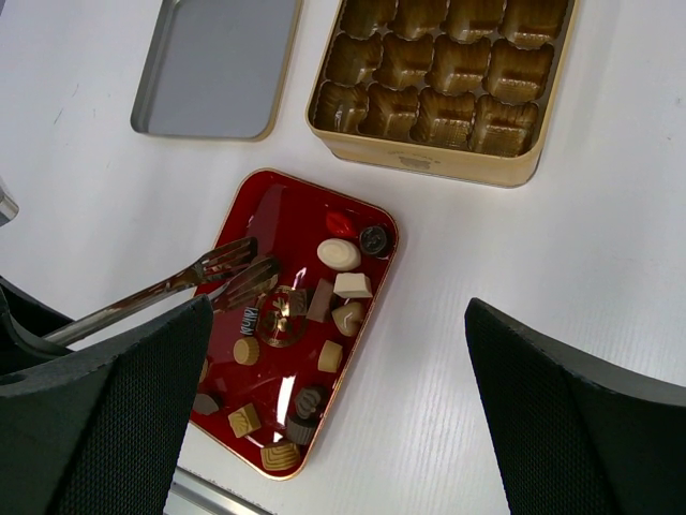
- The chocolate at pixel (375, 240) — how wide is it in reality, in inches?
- 1.0 inches
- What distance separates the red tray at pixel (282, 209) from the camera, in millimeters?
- 396 millimeters
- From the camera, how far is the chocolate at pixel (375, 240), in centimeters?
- 34.6 centimeters
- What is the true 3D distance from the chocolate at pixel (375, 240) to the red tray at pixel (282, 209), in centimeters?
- 10.3 centimeters
